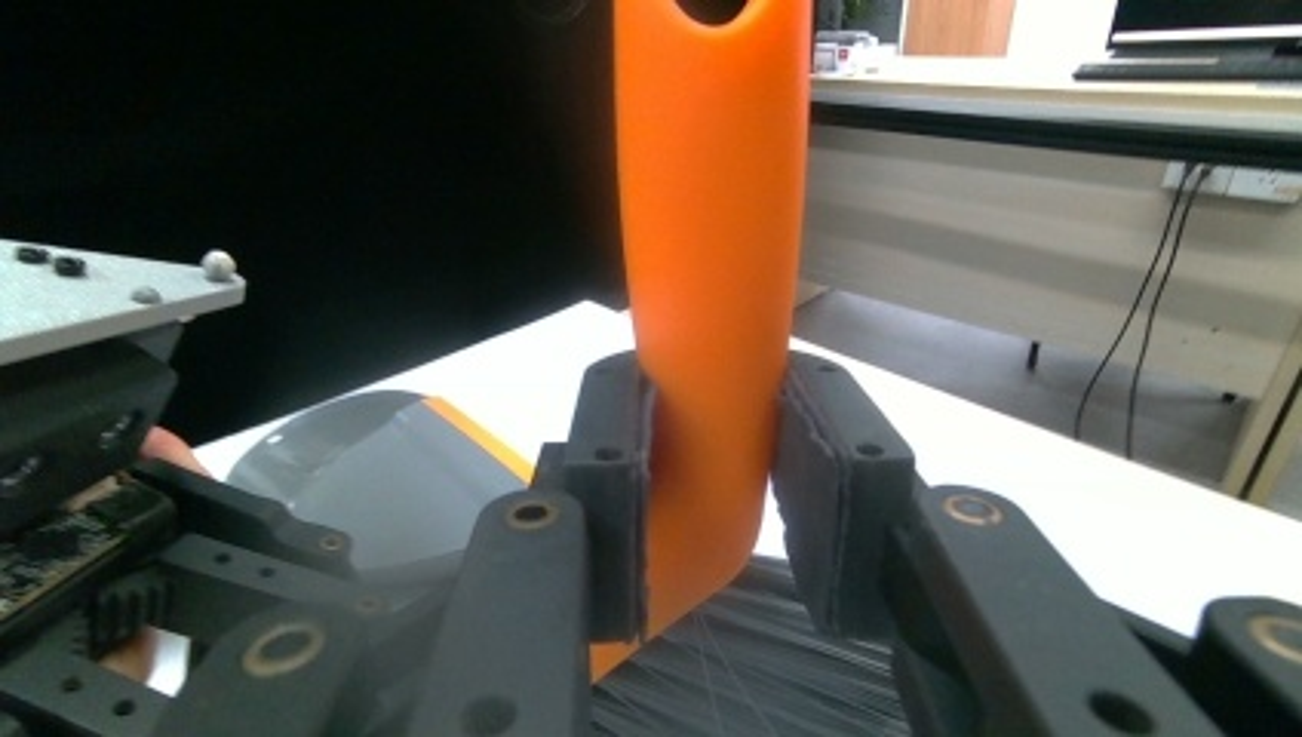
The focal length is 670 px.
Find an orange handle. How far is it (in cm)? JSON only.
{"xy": [710, 81], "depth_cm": 7.4}
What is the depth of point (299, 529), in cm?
16.4
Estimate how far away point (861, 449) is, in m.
0.076
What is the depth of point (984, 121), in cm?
97.6
